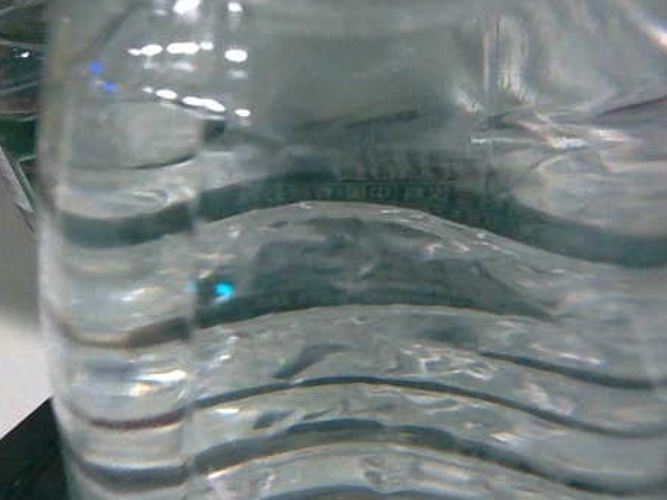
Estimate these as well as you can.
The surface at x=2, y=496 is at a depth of seven centimetres.
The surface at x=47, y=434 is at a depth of eight centimetres.
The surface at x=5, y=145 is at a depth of seventeen centimetres.
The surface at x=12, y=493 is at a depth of seven centimetres.
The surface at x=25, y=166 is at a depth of seventeen centimetres.
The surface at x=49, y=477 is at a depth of seven centimetres.
